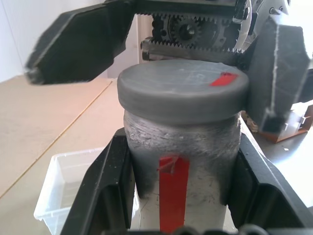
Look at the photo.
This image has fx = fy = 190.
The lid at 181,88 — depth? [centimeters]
About 5.6 cm.
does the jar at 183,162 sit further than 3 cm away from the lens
Yes.
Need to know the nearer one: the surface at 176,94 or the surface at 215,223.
The surface at 176,94.
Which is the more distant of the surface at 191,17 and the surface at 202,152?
The surface at 191,17.
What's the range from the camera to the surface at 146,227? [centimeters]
About 8.6 cm.
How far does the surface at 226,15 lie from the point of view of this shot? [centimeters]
About 9.3 cm.
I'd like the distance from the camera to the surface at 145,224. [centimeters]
About 8.6 cm.
